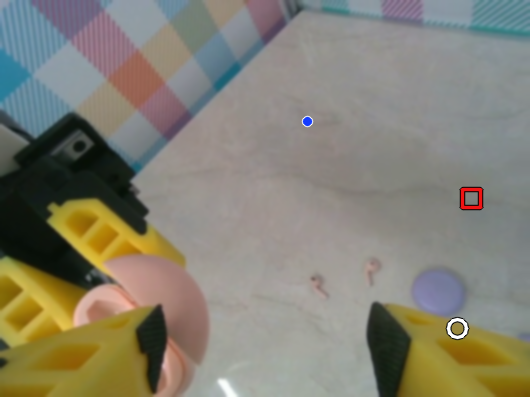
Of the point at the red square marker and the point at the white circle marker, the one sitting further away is the point at the red square marker.
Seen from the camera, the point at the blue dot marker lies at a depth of 57.5 cm.
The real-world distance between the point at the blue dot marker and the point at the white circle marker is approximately 53.1 cm.
